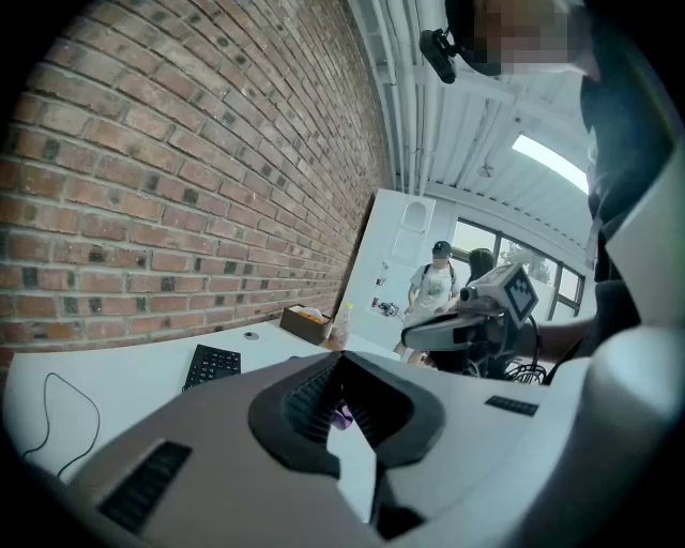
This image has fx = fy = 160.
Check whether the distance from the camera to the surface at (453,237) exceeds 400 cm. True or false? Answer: False.
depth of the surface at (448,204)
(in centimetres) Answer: 236 cm.
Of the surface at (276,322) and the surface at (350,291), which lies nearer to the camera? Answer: The surface at (276,322).
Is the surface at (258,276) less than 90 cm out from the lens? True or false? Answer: True.
